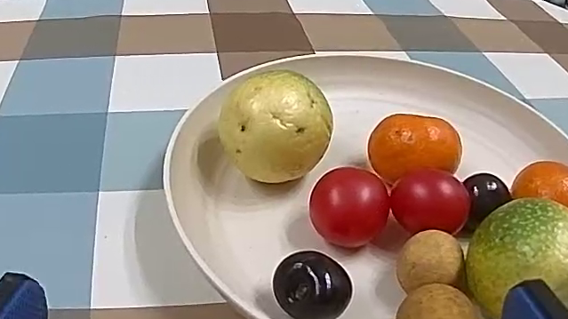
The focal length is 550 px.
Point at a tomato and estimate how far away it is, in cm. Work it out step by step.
Location: (349, 207)
Edges: (309, 207), (389, 207)
Apparent size = 389 - 309 = 80 px
Real size ≈ 3.7 cm
Distance from the camera = focal length · real size / apparent size = 550 · 3.7 / 80 = 25.4 cm
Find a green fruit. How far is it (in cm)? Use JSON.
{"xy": [527, 239], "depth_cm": 18.8}
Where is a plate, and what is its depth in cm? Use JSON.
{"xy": [241, 227], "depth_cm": 25.7}
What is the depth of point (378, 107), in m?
0.33
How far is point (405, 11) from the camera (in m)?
0.51
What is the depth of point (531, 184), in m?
0.24
